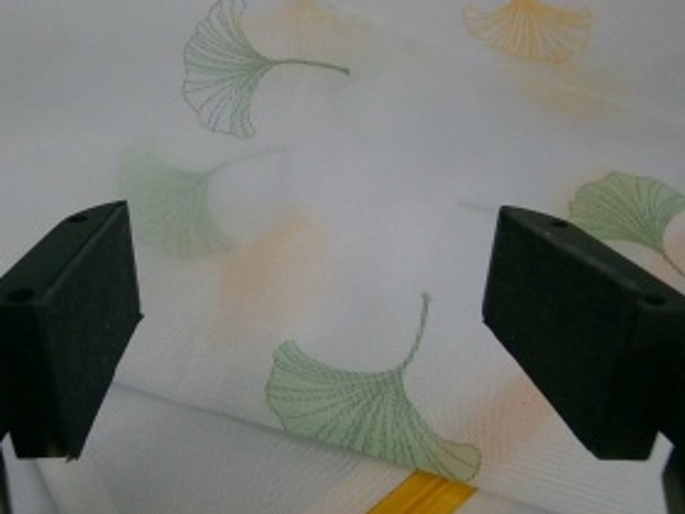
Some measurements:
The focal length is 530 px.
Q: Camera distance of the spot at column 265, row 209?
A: 17.7 cm
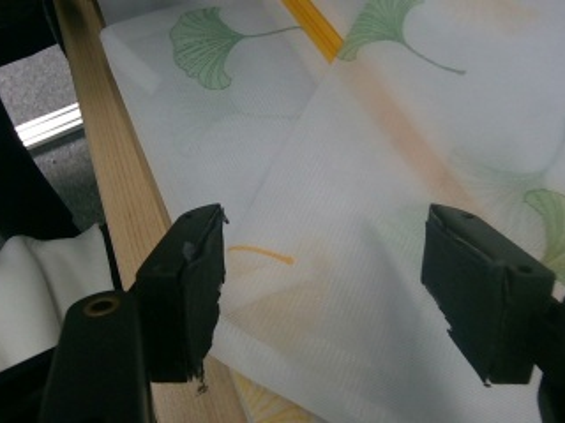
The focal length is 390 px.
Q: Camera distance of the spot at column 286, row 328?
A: 12.4 cm
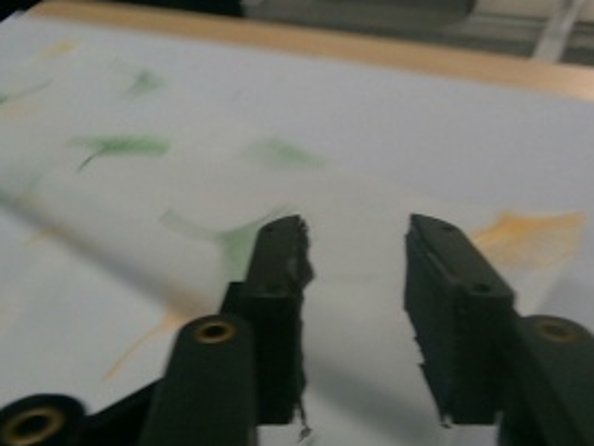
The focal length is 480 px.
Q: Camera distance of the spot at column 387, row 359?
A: 17.7 cm
